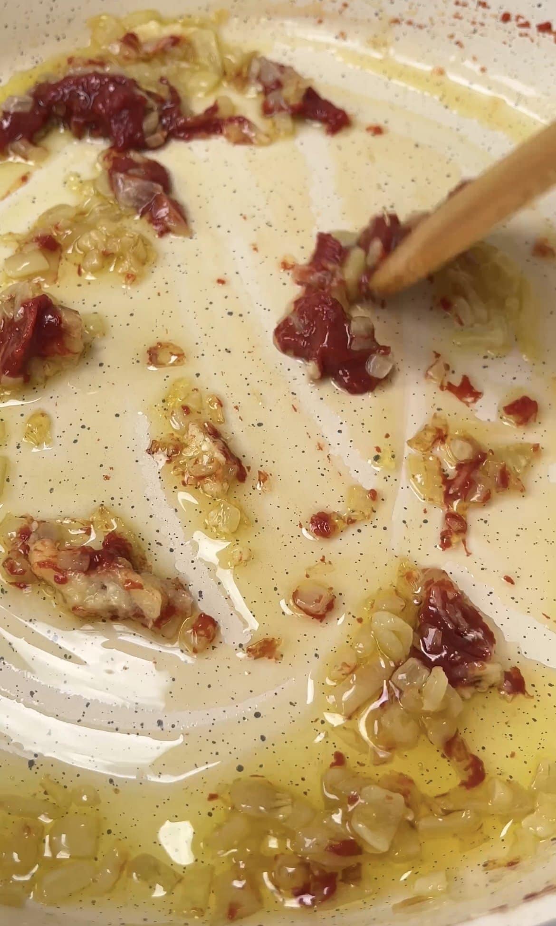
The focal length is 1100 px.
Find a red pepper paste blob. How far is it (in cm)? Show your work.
Position in the image: (98, 107)
Edges: (33, 92), (144, 117)
Apparent size = √((144 − 33)² + (117 − 92)²) = 114 px
Actual size ≈ 2.5 cm
Depth = focal length × actual size / apparent size = 1100 × 2.5 / 114 = 24.1 cm
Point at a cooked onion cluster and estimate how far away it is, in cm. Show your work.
Position in the image: (417, 670)
Edges: (388, 759), (441, 572)
Apparent size = √((441 − 388)² + (759 − 572)²) = 194 px
Actual size ≈ 3.4 cm
Depth = focal length × actual size / apparent size = 1100 × 3.4 / 194 = 19.3 cm
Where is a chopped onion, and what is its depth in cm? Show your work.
Position in the image: (377, 817)
Edges: (370, 852), (383, 788)
Apparent size = √((383 − 370)² + (852 − 788)²) = 65 px
Actual size ≈ 1.1 cm
Depth = focal length × actual size / apparent size = 1100 × 1.1 / 65 = 18.6 cm
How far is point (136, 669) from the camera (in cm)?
19.7
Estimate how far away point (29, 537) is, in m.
0.200
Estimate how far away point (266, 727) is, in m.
0.193
